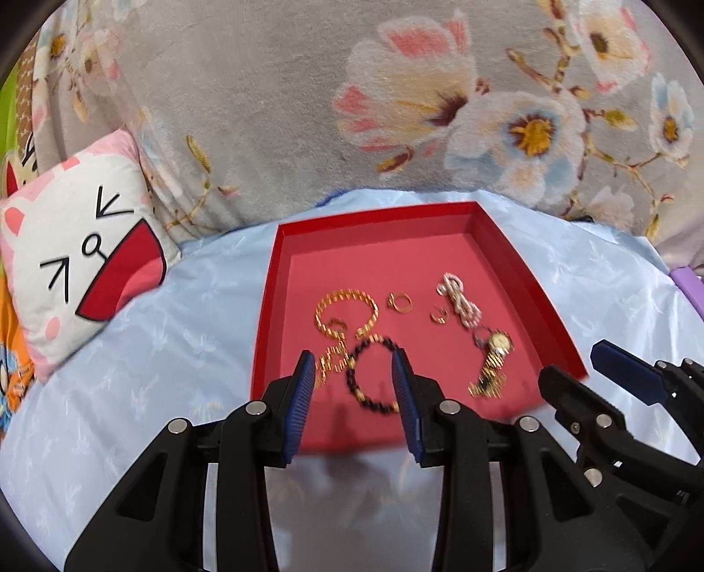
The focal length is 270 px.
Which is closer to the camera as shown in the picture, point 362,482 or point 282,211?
point 362,482

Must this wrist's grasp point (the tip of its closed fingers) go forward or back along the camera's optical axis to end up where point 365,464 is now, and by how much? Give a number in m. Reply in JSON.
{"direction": "forward", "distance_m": 0.030}

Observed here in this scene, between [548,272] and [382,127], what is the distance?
0.27 m

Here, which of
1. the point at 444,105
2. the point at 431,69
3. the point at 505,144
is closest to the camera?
the point at 431,69

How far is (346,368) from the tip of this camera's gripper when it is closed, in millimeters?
95

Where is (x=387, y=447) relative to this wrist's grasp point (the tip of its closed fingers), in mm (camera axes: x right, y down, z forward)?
(26, 82, 39)

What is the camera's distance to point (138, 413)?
0.618ft

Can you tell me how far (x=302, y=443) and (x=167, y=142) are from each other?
45.9cm

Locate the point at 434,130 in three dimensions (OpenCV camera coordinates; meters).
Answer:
(0.103, -0.194, 0.287)

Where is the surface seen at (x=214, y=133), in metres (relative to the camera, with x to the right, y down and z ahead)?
(-0.198, -0.218, 0.306)

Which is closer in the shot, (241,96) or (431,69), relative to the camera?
(431,69)

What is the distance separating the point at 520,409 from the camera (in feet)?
0.56

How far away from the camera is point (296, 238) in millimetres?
316

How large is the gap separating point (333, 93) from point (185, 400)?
373 millimetres

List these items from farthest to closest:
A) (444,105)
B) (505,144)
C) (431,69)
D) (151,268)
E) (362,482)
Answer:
(151,268) > (505,144) > (444,105) > (431,69) > (362,482)

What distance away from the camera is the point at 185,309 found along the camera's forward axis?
11.28 inches

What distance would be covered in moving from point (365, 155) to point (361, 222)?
4.06 inches

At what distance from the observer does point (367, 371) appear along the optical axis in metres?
0.22

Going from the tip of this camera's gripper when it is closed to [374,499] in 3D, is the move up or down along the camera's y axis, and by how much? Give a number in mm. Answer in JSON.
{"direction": "down", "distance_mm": 109}

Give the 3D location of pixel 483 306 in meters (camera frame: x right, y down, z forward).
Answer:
(0.132, 0.020, 0.248)

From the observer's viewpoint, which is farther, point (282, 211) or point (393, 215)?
point (282, 211)

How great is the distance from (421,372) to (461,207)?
0.20m

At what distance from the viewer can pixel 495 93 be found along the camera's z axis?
9.08 inches

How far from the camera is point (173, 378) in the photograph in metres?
0.23

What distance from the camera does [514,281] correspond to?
0.782 feet

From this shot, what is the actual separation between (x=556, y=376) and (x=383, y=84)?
32.1cm

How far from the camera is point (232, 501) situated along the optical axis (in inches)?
1.45
